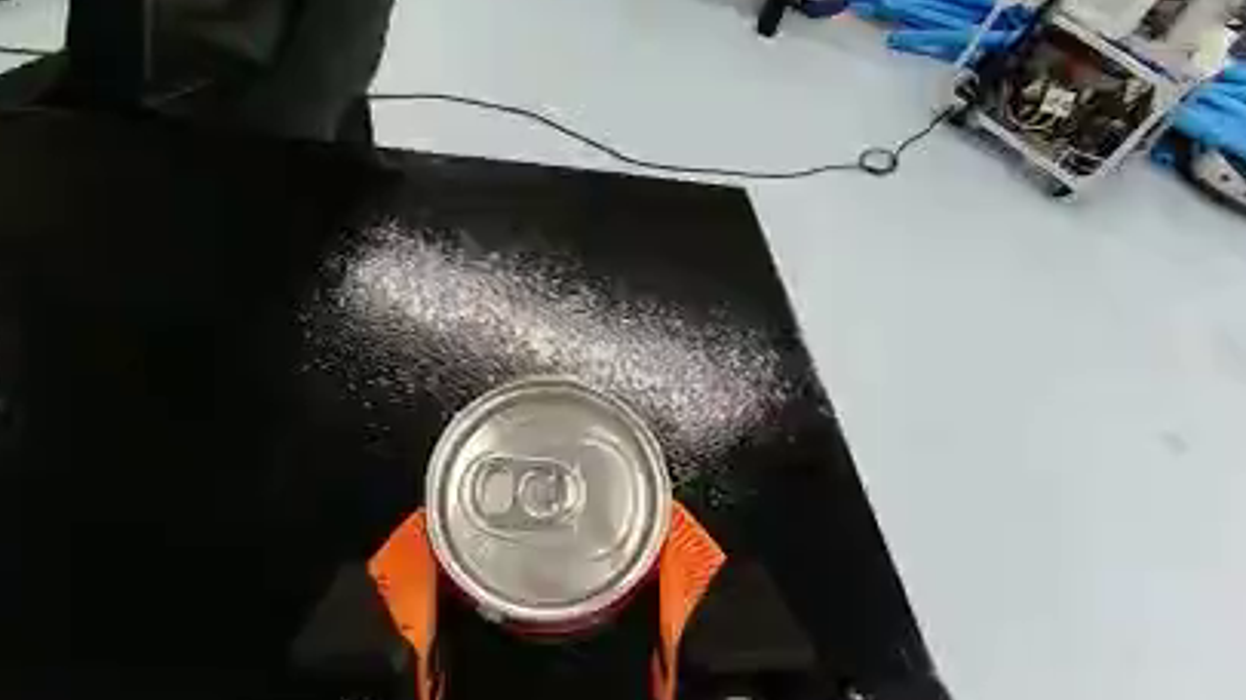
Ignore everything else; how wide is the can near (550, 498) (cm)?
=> 5.8
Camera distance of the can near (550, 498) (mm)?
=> 177
